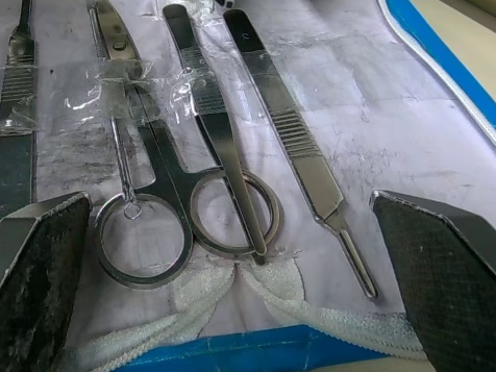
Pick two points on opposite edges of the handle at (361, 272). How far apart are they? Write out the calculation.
True size ≈ 1.8 cm
Opposite edges: (341, 229), (374, 299)
Size in pixels = √((374 − 341)² + (299 − 229)²) = 77 px
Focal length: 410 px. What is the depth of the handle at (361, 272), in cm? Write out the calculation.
Depth = focal length × true size / size in pixels = 410 × 1.8 / 77 = 9.6 cm
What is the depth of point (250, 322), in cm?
8.7
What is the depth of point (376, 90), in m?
0.13
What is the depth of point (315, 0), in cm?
17.2
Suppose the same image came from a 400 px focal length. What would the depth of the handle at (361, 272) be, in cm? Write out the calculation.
Depth = focal length × true size / size in pixels = 400 × 1.8 / 77 = 9.4 cm
